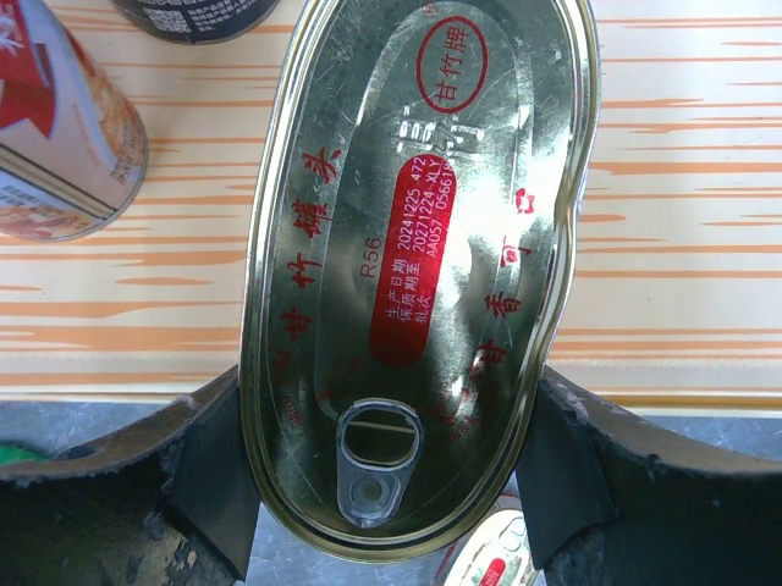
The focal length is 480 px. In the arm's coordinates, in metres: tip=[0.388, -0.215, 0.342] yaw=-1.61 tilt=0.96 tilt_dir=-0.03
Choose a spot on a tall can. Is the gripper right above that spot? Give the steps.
Tall can: at (177, 21)
Spot straight below the gripper: (391, 353)
Error right in the image ~ -0.073 m
Error up in the image ~ 0.113 m
Image right, in the arm's axes = (cos(yaw), sin(yaw)) = (cos(-1.61), sin(-1.61)) = (-0.039, -0.999)
Image up, in the arm's axes = (-sin(yaw), cos(yaw)) = (0.999, -0.039)
Move = error right * image right + error up * image up = -0.073 * (-0.039, -0.999) + 0.113 * (0.999, -0.039) = (0.116, 0.069) m
Target = tip + move = (0.388, -0.215) + (0.116, 0.069) = (0.504, -0.146) m
Length of the move = sqrt(0.116**2 + 0.069**2) = 0.135 m
Lined up (within 0.02 m)? 0.135 >= 0.02, so no
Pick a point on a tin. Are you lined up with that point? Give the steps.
Tin: at (71, 133)
Spot straight below the gripper: (391, 353)
Error right in the image ~ -0.086 m
Error up in the image ~ 0.061 m
Image right, in the arm's axes = (cos(yaw), sin(yaw)) = (cos(-1.61), sin(-1.61)) = (-0.039, -0.999)
Image up, in the arm's axes = (-sin(yaw), cos(yaw)) = (0.999, -0.039)
Move = error right * image right + error up * image up = -0.086 * (-0.039, -0.999) + 0.061 * (0.999, -0.039) = (0.064, 0.084) m
Target = tip + move = (0.388, -0.215) + (0.064, 0.084) = (0.452, -0.131) m
Length of the move = sqrt(0.064**2 + 0.084**2) = 0.106 m
Lined up (within 0.02 m)? 0.106 >= 0.02, so no
